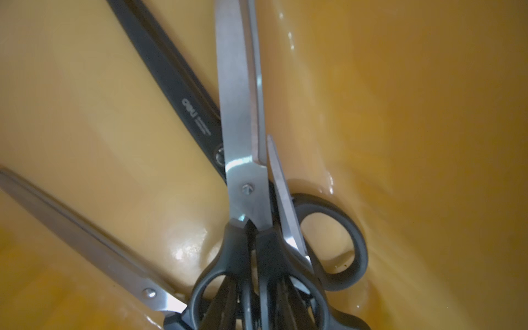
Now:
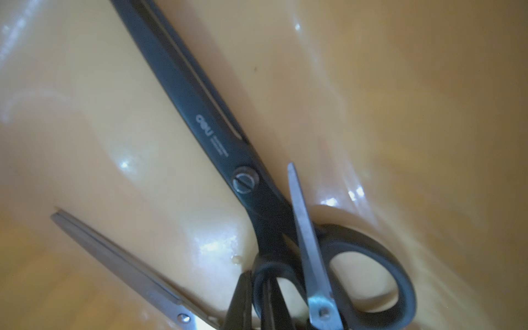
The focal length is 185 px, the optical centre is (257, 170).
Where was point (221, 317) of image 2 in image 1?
[188, 293]
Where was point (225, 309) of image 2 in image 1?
[192, 282]
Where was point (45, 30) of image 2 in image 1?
out of view
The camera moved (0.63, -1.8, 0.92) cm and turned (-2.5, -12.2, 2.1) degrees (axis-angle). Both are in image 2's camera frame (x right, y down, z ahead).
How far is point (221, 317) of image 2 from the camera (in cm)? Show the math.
In image 1: (188, 293)
Lens distortion: small, but non-square pixels can throw off triangulation
Estimated depth ≈ 11.0 cm
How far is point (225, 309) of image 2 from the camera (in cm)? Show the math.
In image 1: (192, 282)
Lens distortion: small, but non-square pixels can throw off triangulation
Estimated depth ≈ 10.8 cm
